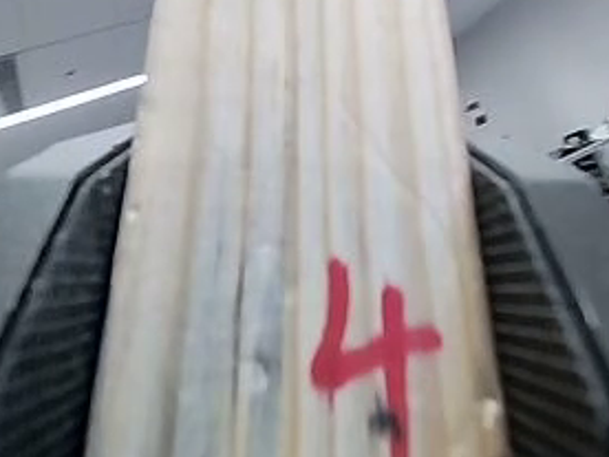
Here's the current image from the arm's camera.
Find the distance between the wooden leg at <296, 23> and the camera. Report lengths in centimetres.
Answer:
8.0 centimetres
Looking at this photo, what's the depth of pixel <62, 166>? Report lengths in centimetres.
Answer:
7.6 centimetres
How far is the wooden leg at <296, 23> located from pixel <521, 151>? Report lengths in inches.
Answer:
1.2 inches
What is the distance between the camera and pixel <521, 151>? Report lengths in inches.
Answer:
3.1 inches
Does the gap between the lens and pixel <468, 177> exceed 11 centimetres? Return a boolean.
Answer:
false
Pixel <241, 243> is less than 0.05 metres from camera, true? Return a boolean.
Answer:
false
